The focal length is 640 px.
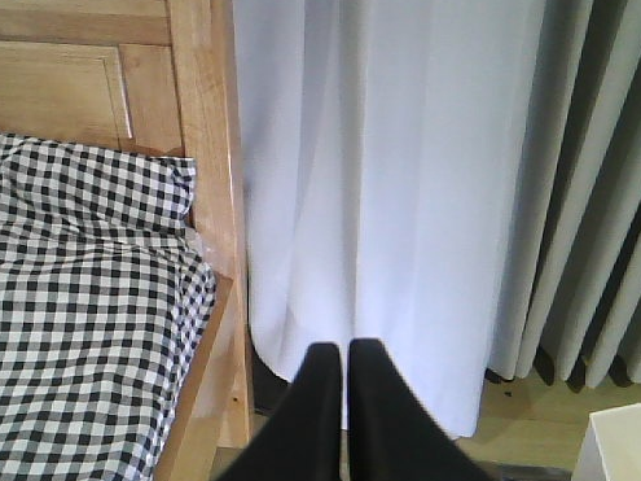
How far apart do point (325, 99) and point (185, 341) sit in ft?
1.274

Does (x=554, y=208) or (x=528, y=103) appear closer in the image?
(x=528, y=103)

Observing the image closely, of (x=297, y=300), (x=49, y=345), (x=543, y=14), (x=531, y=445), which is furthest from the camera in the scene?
(x=531, y=445)

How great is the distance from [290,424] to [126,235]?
2.533 feet

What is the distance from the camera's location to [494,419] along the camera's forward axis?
1.281 m

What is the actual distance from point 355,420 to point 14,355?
0.650 metres

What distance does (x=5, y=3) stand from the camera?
29.99 inches

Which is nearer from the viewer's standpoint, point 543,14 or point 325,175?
point 543,14

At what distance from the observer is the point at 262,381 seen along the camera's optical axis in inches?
47.39

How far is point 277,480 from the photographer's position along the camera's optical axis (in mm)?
74

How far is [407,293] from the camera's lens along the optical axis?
1.028m

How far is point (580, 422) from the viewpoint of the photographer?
1.281 meters

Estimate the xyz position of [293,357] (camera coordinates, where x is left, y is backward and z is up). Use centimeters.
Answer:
(4.3, -104.5, -18.9)

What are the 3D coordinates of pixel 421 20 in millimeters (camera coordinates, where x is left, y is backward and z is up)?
(-133, -836, 290)

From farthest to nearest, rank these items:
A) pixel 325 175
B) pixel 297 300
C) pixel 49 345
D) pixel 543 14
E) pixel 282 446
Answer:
pixel 297 300
pixel 325 175
pixel 543 14
pixel 49 345
pixel 282 446

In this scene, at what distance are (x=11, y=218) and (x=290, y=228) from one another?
390 mm

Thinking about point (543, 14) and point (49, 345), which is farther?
point (543, 14)

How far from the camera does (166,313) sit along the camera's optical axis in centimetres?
71.3

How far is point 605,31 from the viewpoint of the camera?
36.58 inches

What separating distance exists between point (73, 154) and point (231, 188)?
0.203 metres

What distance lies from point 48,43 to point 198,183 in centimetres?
24.6

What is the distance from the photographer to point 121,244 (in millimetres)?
791

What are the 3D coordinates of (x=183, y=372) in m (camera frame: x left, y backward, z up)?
(0.159, -0.760, -0.154)
